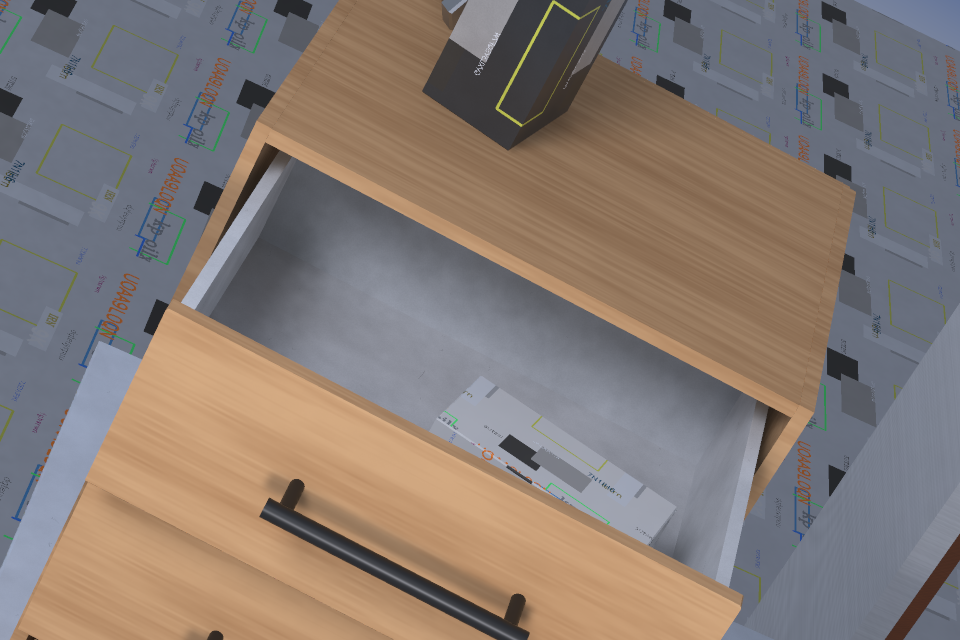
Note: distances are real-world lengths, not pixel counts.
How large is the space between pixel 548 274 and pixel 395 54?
0.684ft

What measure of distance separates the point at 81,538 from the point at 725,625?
352 millimetres

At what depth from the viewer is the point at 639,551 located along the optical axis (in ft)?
4.461

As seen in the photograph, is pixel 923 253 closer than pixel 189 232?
No

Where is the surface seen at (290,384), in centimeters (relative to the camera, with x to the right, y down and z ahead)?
(-9.5, 3.2, 135.3)

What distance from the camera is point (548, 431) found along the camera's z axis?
1.500m

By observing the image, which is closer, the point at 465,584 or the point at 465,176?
the point at 465,584

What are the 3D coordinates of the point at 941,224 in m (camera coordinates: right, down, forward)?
(0.937, -0.194, 5.493)

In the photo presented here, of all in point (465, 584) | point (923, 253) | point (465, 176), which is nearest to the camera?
point (465, 584)

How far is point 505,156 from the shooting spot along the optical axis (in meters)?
1.605

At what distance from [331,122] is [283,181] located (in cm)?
8.1

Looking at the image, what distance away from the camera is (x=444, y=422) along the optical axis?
4.797ft

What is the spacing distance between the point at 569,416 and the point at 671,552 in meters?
0.118

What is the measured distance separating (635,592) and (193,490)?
0.233 meters

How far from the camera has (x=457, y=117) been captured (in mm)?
1617

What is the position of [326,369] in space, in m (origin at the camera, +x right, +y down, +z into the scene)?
(-0.090, 0.029, 1.582)

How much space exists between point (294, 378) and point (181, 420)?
0.223 ft

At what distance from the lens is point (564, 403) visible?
65.61 inches

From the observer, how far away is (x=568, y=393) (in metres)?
1.671

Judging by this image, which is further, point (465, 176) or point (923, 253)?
point (923, 253)

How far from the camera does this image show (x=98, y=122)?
14.377 feet

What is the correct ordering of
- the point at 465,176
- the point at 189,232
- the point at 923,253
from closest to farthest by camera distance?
the point at 465,176, the point at 189,232, the point at 923,253

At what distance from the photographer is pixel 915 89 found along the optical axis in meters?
5.995
